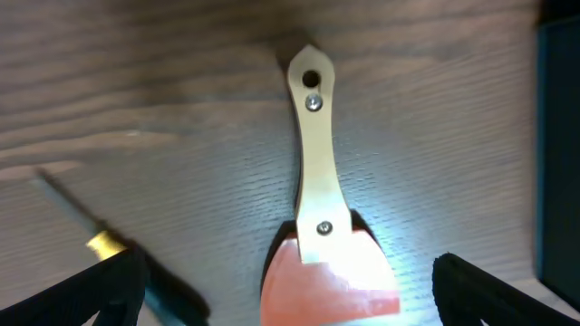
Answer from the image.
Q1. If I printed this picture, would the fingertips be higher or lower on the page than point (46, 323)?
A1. higher

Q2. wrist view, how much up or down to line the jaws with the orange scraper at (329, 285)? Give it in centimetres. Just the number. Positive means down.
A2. 8.5

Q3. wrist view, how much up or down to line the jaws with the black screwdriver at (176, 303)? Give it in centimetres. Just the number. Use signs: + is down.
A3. 9.3

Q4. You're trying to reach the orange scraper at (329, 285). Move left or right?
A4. right

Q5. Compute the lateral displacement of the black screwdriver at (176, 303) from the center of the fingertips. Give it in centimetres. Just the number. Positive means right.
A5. -7.5

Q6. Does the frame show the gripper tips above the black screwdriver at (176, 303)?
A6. yes

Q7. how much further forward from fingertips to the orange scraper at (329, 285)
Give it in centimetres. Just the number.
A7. 6.7

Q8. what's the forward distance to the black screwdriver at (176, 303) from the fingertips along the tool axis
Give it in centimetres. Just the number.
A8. 5.9

